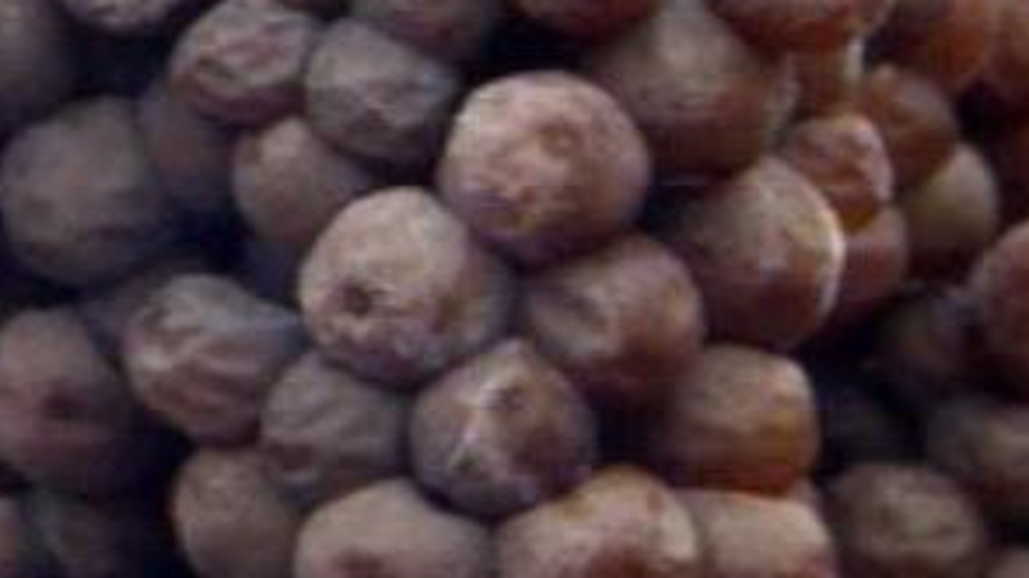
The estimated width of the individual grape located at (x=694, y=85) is 1 cm.
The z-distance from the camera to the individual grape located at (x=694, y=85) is 35 cm.
